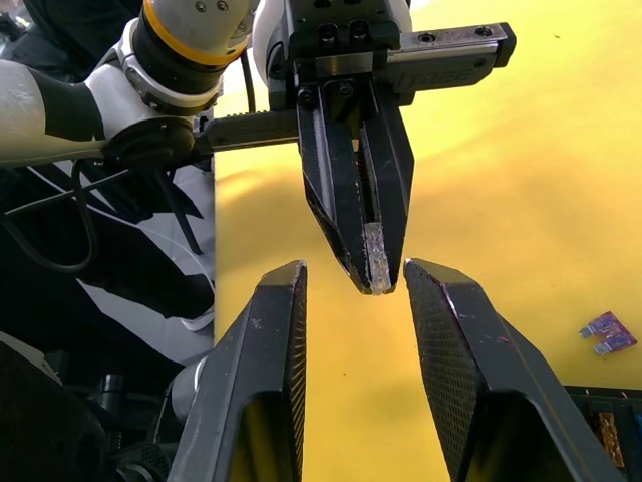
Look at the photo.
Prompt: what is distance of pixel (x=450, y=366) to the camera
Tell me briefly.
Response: It's about 0.070 m away.

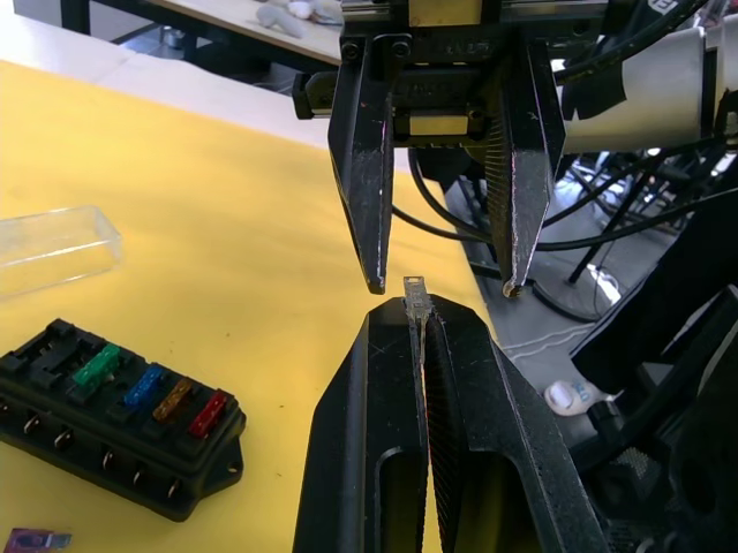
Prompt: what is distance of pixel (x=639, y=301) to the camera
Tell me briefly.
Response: It's about 0.937 m away.

